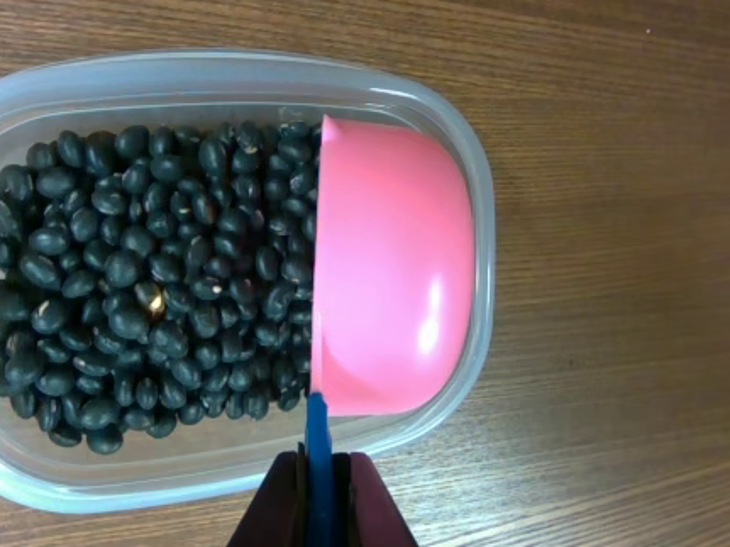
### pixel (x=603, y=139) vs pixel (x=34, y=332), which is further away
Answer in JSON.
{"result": "pixel (x=603, y=139)"}

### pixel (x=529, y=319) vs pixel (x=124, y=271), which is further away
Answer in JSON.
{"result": "pixel (x=529, y=319)"}

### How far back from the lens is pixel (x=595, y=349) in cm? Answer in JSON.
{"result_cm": 30.7}

